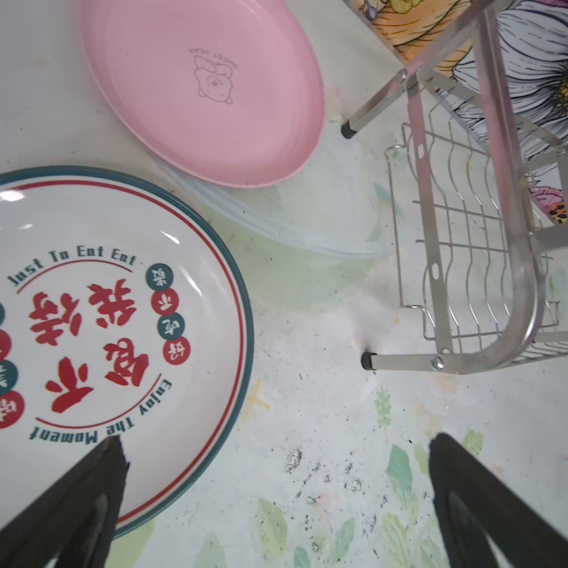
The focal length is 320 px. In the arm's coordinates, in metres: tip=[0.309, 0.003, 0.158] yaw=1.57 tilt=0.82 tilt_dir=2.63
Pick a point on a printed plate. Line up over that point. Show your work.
Printed plate: pixel (42, 344)
Where the gripper would land: (178, 399)
Offset right in the image ≈ -0.079 m
Offset up in the image ≈ 0.033 m
Image right, in the arm's axes = (cos(yaw), sin(yaw)) = (cos(1.57), sin(1.57)) = (0.001, 1.000)
Image up, in the arm's axes = (-sin(yaw), cos(yaw)) = (-1.000, 0.001)
Move = offset right × image right + offset up × image up = -0.079 × (0.001, 1.000) + 0.033 × (-1.000, 0.001) = (-0.033, -0.079) m
Target = tip + move = (0.309, 0.003) + (-0.033, -0.079) = (0.276, -0.076) m
Distance to move = √((-0.033)² + (-0.079)²) = 0.086 m
Lined up to begin with (within 0.02 m)? 0.086 ≥ 0.02, so no
